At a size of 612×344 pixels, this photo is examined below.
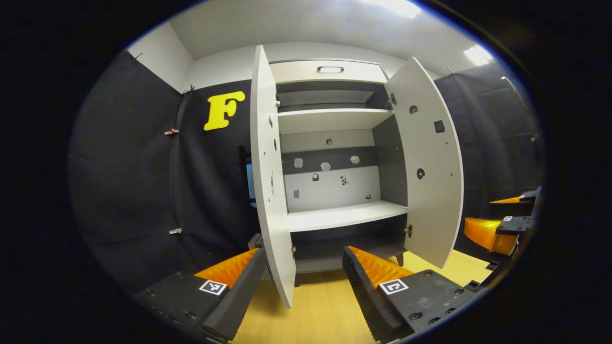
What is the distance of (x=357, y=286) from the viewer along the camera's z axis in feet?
0.276

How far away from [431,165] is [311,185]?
0.518 metres

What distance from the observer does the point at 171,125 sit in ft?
2.446

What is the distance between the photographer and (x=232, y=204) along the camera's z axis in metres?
0.793

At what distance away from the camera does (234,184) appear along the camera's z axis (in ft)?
2.628

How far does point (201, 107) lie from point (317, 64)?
2.598 feet

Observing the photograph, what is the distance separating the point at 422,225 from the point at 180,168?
123.1 cm

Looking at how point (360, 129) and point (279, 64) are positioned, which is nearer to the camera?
point (279, 64)

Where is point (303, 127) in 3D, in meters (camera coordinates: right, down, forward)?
(-0.009, -0.221, 0.671)

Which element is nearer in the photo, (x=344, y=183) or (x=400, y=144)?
(x=400, y=144)

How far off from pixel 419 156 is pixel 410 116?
154 millimetres

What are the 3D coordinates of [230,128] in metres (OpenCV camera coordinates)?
(-0.439, -0.293, 0.819)

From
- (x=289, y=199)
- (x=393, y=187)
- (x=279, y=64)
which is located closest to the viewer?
(x=279, y=64)

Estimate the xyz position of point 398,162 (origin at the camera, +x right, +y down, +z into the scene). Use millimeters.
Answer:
(369, -44, 561)

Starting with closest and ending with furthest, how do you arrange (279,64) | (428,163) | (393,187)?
1. (428,163)
2. (279,64)
3. (393,187)

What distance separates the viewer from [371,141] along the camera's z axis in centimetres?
76.8

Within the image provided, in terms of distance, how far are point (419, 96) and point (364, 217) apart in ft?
1.602

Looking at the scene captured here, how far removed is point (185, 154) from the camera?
30.14 inches

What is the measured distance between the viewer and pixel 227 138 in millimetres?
812

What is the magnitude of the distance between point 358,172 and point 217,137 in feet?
2.655

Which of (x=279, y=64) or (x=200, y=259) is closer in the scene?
(x=279, y=64)

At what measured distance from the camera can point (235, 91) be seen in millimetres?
839

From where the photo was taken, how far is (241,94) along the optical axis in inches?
33.26
